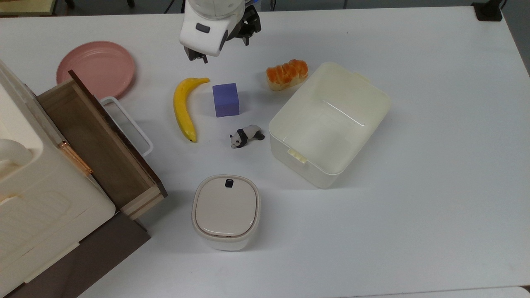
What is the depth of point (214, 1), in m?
0.51
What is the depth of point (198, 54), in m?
0.71
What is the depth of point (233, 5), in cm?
53.7
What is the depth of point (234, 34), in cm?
63.7
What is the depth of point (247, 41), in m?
0.75
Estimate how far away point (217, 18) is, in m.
0.55
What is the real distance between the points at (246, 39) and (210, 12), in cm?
21.3
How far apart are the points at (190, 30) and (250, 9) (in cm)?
16.1
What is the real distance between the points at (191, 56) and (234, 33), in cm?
10.8
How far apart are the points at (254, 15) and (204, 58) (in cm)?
13.6
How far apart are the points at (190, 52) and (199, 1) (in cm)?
16.8
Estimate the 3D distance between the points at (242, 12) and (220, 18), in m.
0.05
